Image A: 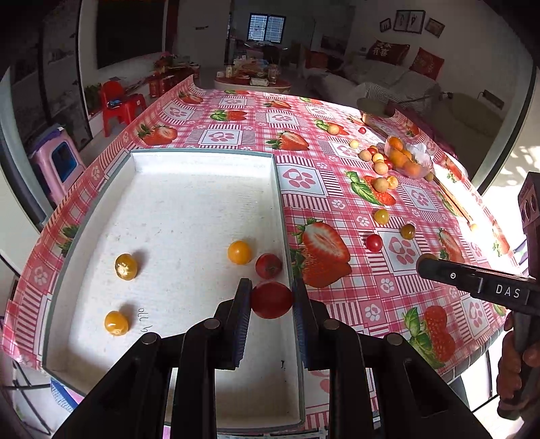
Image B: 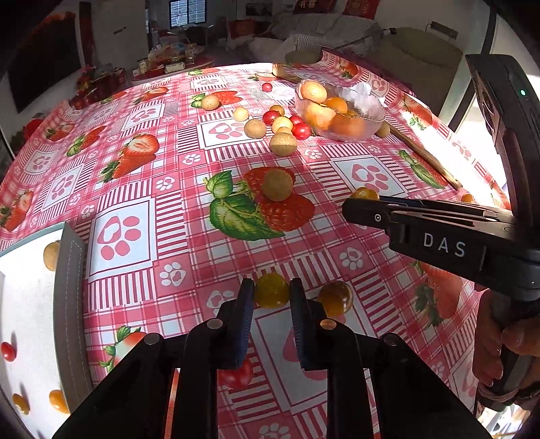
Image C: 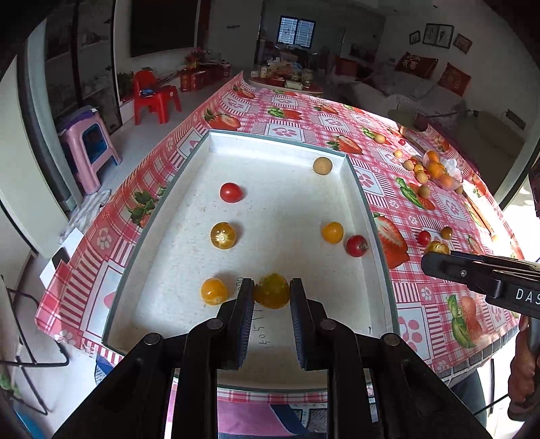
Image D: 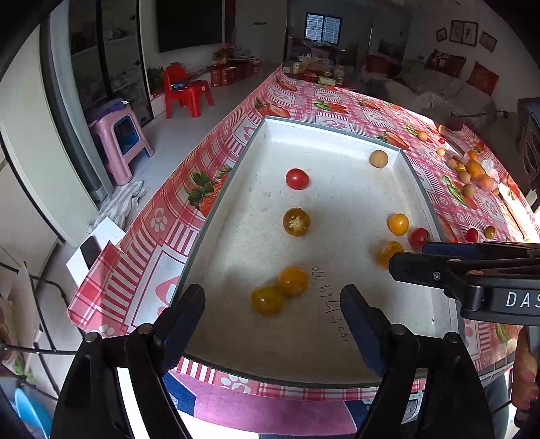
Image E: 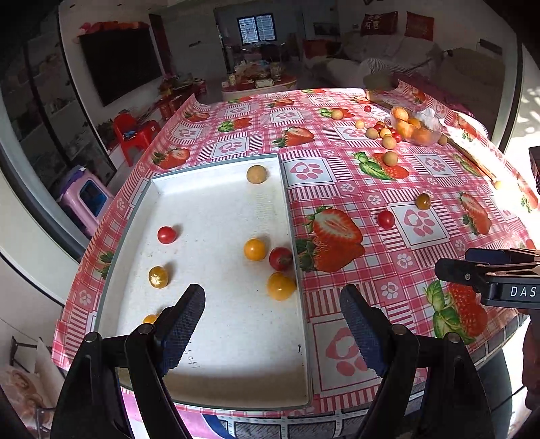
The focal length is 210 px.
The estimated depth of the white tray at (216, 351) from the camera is 15.5 cm.
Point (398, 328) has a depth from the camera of 6.8 cm.
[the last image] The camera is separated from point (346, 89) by 58.2 cm.
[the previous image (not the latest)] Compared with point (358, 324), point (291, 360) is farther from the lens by 3.4 cm.
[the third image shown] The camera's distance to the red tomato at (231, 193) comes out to 21.3 cm.
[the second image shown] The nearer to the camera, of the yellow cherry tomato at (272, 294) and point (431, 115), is the yellow cherry tomato at (272, 294).
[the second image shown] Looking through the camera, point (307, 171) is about 19.8 cm away.
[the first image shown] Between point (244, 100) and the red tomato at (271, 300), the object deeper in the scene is point (244, 100).
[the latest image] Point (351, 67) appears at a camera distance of 156.0 cm.
